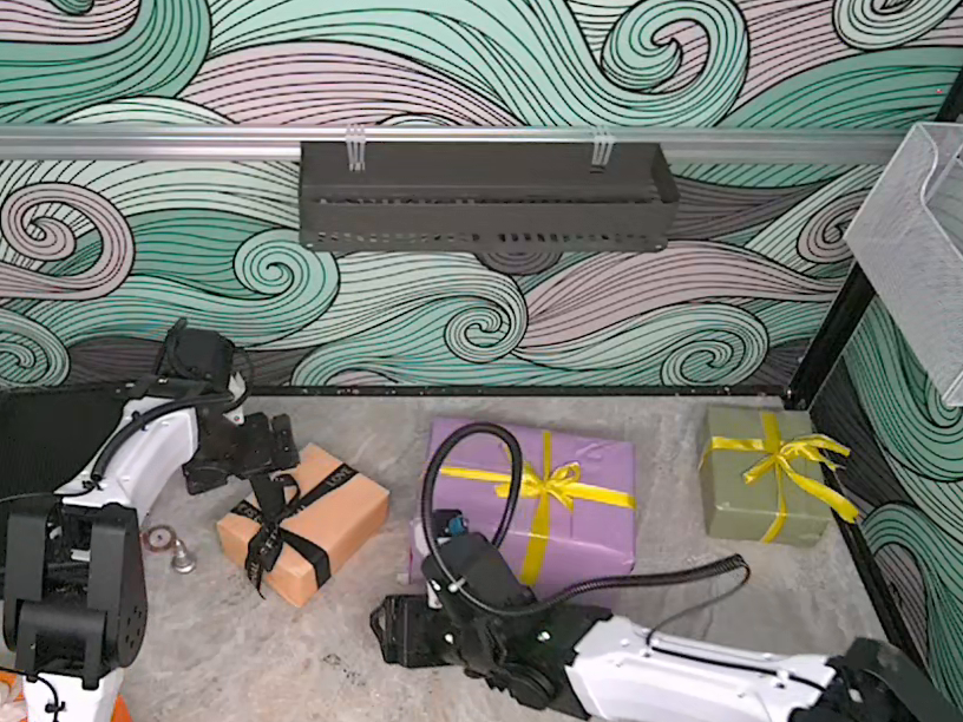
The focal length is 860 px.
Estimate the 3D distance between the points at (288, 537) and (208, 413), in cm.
22.3
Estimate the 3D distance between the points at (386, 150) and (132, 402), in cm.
42.3
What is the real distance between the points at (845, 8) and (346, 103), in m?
0.522
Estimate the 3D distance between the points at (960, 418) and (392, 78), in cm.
73.8
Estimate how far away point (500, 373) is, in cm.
125.9
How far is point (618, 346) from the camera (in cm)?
123.2
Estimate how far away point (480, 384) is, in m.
1.264
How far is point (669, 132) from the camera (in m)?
0.980
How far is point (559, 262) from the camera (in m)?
1.127
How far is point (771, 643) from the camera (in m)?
0.989
